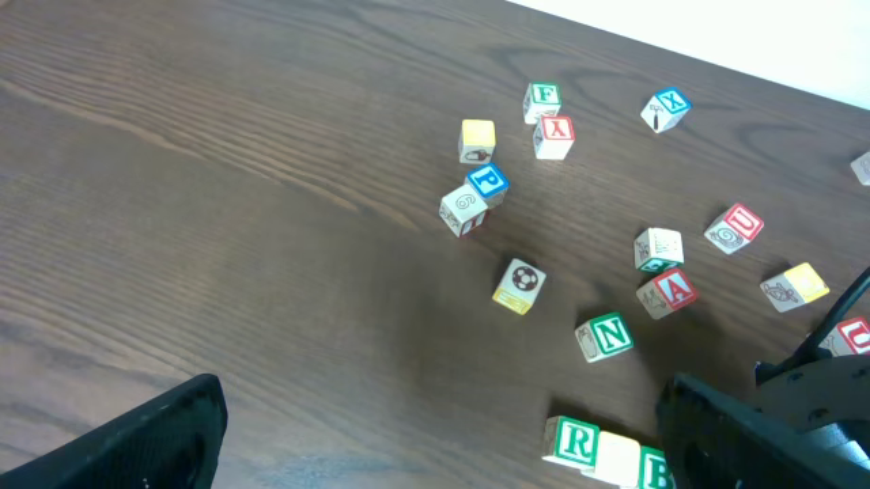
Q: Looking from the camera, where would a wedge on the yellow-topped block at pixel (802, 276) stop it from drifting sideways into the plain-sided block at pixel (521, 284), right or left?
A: left
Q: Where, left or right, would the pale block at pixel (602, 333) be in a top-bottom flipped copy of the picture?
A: right
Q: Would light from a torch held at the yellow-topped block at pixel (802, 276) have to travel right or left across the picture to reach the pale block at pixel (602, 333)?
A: left
